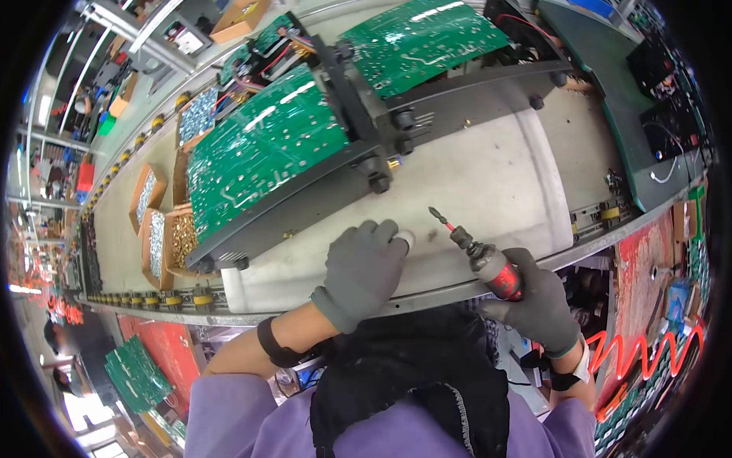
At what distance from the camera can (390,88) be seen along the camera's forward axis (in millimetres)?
265

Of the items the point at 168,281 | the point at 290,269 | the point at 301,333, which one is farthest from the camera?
the point at 168,281

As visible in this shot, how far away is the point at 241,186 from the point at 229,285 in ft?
0.715

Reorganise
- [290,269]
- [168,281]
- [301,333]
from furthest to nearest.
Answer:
[168,281]
[290,269]
[301,333]

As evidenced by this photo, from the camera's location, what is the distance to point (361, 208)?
322 mm

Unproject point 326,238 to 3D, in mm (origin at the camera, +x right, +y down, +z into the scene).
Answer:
(-56, 13, 332)

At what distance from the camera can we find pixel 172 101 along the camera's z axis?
0.455 m

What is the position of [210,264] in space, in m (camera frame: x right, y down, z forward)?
(-0.200, 0.047, 0.254)

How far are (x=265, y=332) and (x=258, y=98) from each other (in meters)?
0.301

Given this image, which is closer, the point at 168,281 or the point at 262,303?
the point at 262,303

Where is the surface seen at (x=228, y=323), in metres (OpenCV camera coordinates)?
(-0.252, 0.174, 0.355)

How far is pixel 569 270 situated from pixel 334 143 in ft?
2.960

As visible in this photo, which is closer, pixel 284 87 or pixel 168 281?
pixel 284 87

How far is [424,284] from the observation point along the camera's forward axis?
1.026 ft

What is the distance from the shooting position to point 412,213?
1.027 ft

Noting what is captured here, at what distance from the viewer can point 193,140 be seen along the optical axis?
414 mm

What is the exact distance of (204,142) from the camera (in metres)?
0.276

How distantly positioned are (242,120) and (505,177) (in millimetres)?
373

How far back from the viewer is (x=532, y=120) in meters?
0.286

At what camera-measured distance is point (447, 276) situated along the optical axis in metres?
0.306

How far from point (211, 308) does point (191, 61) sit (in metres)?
0.650

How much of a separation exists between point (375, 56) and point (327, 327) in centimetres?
35.6

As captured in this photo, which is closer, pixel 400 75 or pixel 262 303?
pixel 400 75
